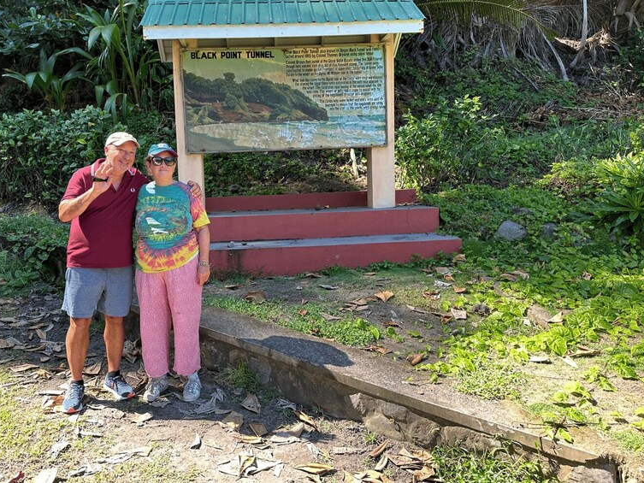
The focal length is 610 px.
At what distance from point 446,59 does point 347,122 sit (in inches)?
257

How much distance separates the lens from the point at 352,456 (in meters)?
3.39

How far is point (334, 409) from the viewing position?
148 inches

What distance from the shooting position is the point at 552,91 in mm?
11465

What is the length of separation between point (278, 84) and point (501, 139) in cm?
385

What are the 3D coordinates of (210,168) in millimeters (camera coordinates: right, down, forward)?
(-1611, -1053, 8886)

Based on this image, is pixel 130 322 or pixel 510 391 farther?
pixel 130 322

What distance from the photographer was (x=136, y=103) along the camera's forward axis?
32.0 feet

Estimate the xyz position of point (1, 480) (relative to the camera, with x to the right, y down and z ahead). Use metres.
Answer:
(-1.64, 1.22, 3.14)

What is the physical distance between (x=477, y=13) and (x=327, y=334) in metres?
8.19

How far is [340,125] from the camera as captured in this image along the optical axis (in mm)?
6391

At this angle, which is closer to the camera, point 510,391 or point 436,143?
point 510,391

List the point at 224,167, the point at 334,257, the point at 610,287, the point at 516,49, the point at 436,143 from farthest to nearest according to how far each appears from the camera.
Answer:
the point at 516,49, the point at 224,167, the point at 436,143, the point at 334,257, the point at 610,287

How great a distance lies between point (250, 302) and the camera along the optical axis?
4983mm

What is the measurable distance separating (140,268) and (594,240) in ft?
15.1

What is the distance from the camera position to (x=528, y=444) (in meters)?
2.97

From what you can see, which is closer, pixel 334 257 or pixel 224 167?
pixel 334 257

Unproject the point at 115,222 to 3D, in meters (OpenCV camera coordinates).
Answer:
(-1.27, -0.12, 3.78)

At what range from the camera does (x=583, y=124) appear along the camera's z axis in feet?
33.1

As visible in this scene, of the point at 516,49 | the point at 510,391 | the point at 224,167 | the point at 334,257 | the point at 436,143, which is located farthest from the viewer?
the point at 516,49

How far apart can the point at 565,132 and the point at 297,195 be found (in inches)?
184

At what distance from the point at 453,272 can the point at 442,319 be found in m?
1.07

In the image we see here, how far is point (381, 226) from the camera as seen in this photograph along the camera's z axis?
249 inches
